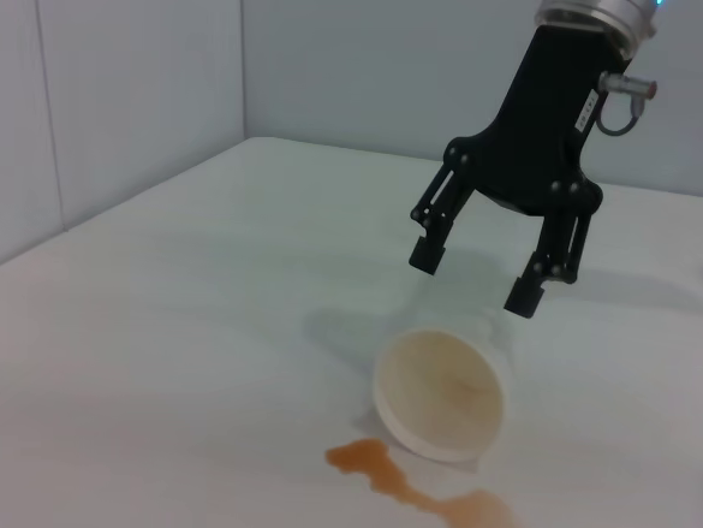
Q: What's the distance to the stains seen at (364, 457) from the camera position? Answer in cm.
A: By my estimate, the stains seen at (364, 457) are 38.1 cm from the camera.
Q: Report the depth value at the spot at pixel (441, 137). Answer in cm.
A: From the viewpoint of this photo, the spot at pixel (441, 137) is 89.1 cm away.
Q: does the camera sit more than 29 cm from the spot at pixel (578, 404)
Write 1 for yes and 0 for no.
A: 1
